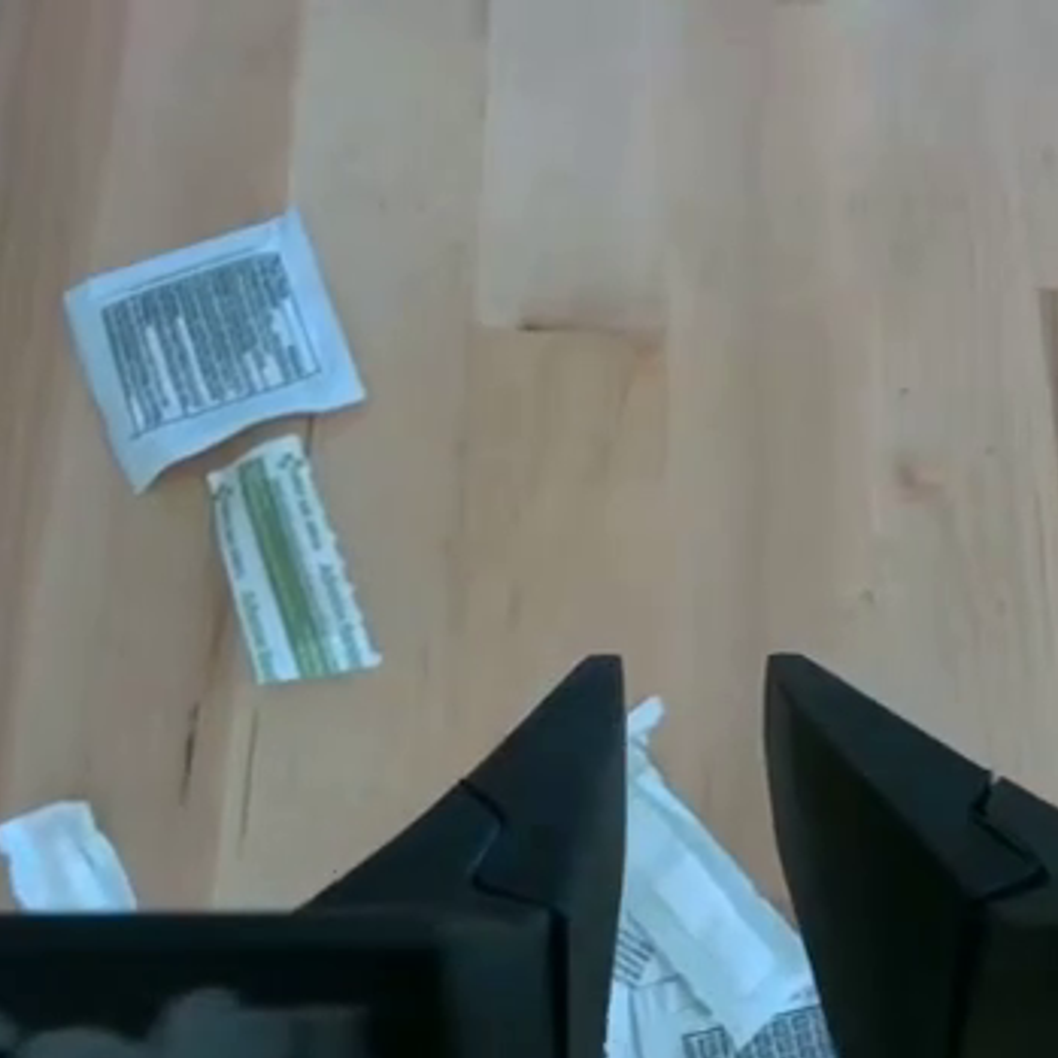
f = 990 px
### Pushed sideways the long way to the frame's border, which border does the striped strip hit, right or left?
right

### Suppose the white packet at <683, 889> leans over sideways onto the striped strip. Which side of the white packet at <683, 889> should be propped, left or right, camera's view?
left

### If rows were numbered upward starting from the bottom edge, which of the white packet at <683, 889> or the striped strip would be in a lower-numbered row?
the white packet

